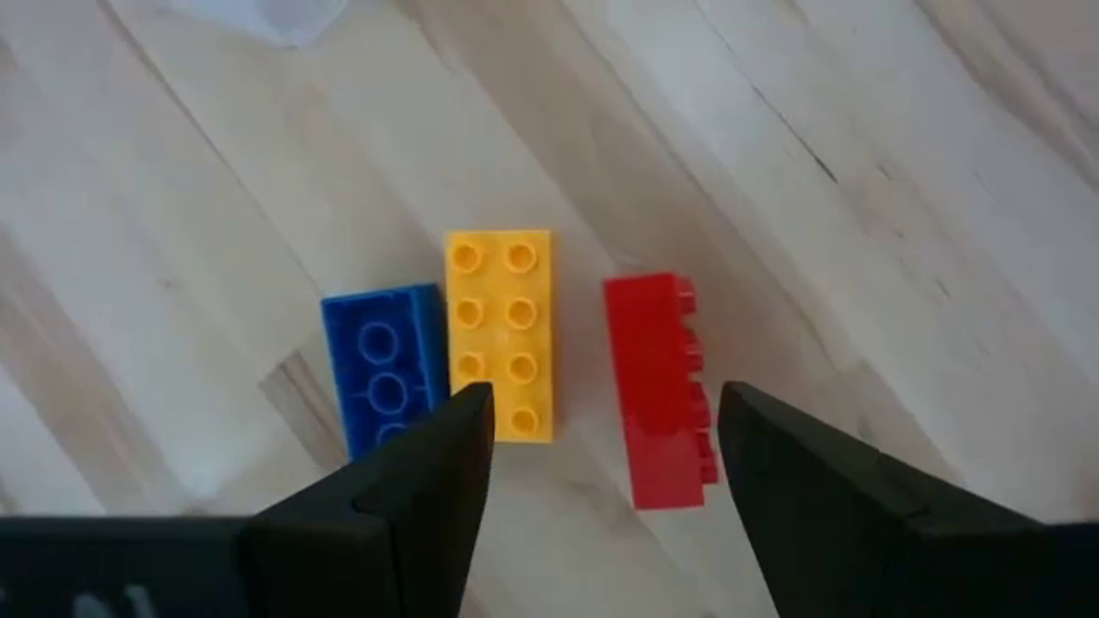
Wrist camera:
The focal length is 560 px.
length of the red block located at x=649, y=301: 6.2 cm
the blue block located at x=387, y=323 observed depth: 16.7 cm
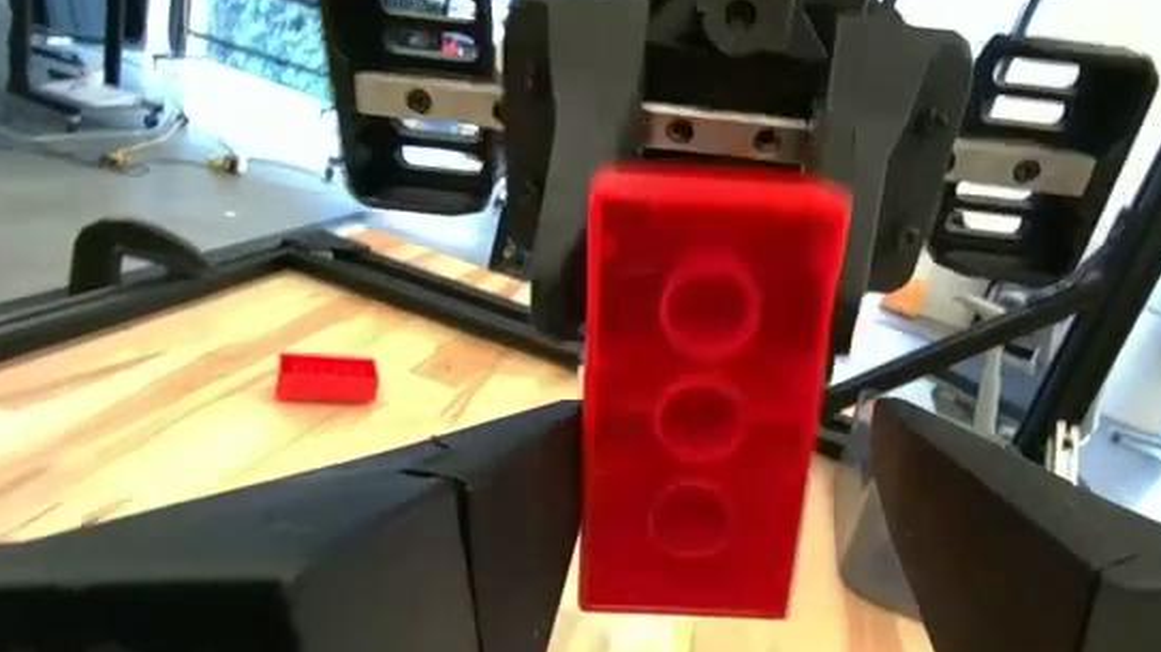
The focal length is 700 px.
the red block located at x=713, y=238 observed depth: 9.0 cm
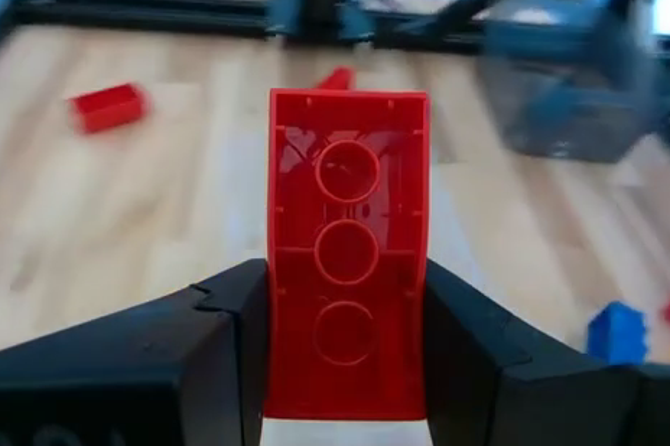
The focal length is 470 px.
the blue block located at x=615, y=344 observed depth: 28.7 cm
